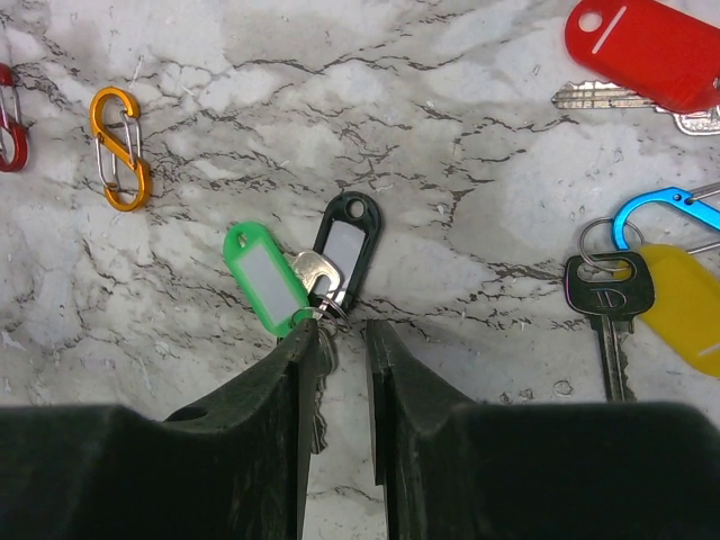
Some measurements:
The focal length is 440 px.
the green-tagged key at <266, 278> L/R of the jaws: left
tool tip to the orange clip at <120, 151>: 12.0 cm
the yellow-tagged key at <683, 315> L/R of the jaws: right
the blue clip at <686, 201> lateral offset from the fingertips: 10.0 cm right
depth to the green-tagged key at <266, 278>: 17.0 cm
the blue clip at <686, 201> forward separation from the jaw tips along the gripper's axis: 1.3 cm
